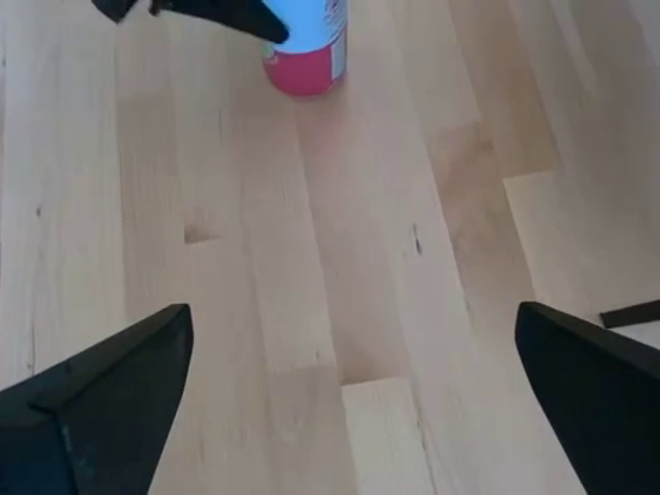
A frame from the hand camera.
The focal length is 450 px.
Depth check: is the surface at <146, 50> in front of the surface at <582, 253> from the camera's point of view?
No.

Who is nearer to the camera, the surface at <132, 168> or the surface at <70, 428>?
The surface at <70, 428>.

Now find how far the surface at <186, 92> is from the surface at <70, 428>.
340 millimetres.

What's the camera's distance to the surface at <186, 92>?
354 millimetres.

